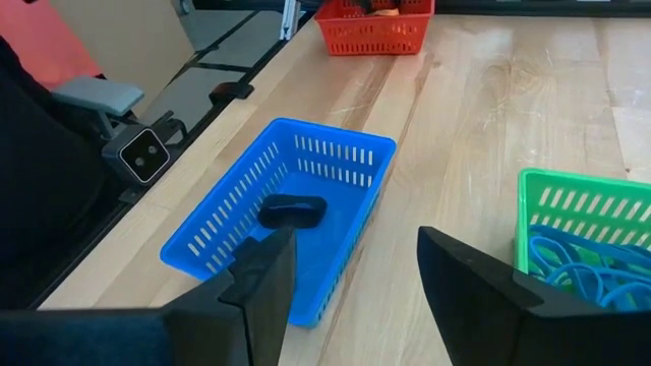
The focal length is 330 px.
Input: Distance check: which is closer to the gripper's fingertips, the blue basket located at (306, 159) or the red basket located at (358, 34)?
Output: the blue basket
Input: What should the robot do to move the green basket located at (597, 207) to where the red basket located at (358, 34) is? Give the distances along the camera's left/right, up/down and forward/back. A rough figure will do.
Output: left: 0.13 m, up: 0.21 m, forward: 0.22 m
